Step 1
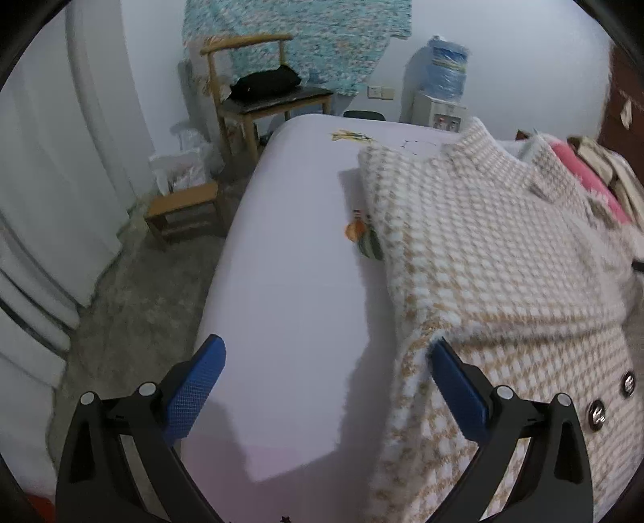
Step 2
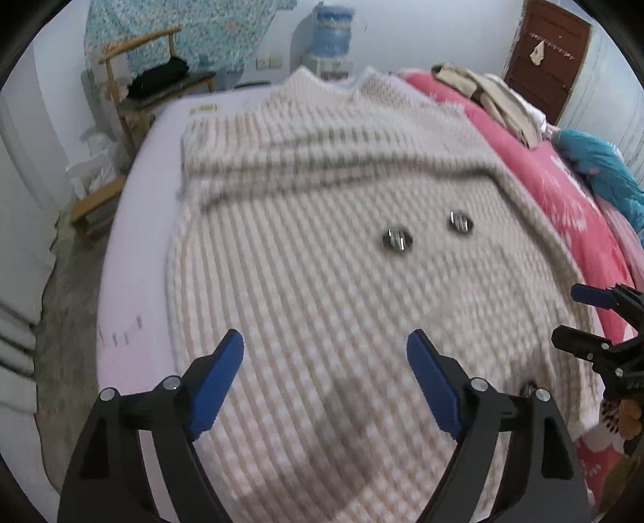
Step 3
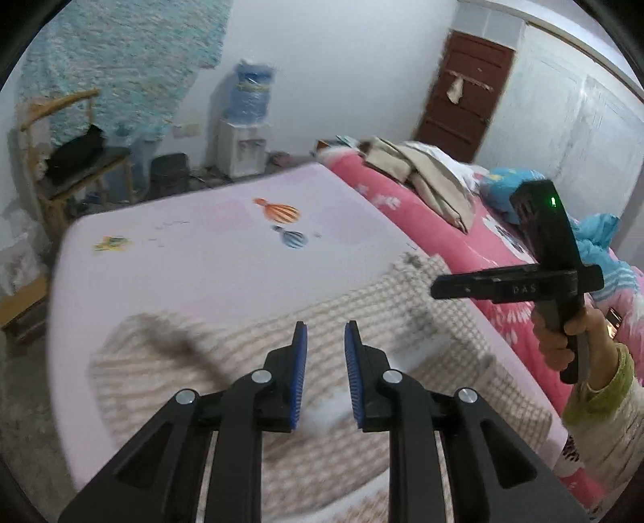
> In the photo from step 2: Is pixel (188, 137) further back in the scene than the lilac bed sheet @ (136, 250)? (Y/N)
Y
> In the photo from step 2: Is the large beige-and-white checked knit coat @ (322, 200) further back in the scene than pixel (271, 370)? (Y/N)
Y
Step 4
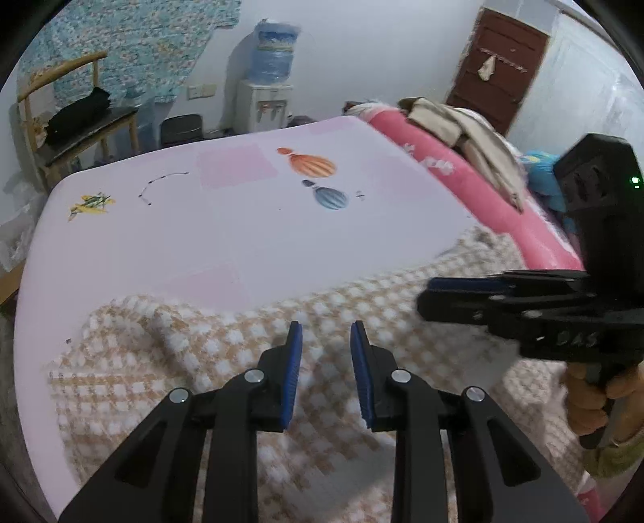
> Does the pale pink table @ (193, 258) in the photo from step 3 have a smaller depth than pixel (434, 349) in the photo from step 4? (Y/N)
N
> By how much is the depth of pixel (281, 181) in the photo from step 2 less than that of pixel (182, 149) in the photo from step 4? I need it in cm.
6.3 centimetres
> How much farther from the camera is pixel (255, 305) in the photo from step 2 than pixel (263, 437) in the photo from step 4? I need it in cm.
6.4 centimetres
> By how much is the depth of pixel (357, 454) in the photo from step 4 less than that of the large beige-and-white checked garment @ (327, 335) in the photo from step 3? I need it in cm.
10.9 centimetres
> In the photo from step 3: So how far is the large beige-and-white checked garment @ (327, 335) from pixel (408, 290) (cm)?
12.5 centimetres
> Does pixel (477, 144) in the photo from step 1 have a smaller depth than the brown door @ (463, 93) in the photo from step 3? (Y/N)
Y
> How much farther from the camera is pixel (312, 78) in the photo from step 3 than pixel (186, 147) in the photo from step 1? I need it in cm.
27.5 centimetres
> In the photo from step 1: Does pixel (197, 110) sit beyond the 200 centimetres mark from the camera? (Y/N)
N
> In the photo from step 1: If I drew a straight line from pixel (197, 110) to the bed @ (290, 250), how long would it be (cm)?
145.5 centimetres
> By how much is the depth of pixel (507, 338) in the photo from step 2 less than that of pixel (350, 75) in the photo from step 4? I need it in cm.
112.8 centimetres
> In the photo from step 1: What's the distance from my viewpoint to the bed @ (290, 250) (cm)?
16.7 centimetres
